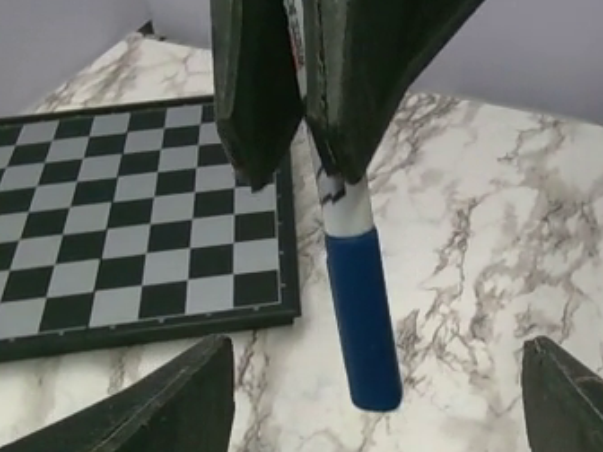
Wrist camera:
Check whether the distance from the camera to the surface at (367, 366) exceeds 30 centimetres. nope
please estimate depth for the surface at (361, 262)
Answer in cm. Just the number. 13.9
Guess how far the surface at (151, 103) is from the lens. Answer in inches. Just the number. 30.2
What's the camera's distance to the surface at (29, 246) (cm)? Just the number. 62.0
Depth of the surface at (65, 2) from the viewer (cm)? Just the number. 84.5
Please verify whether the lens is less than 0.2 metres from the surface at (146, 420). yep
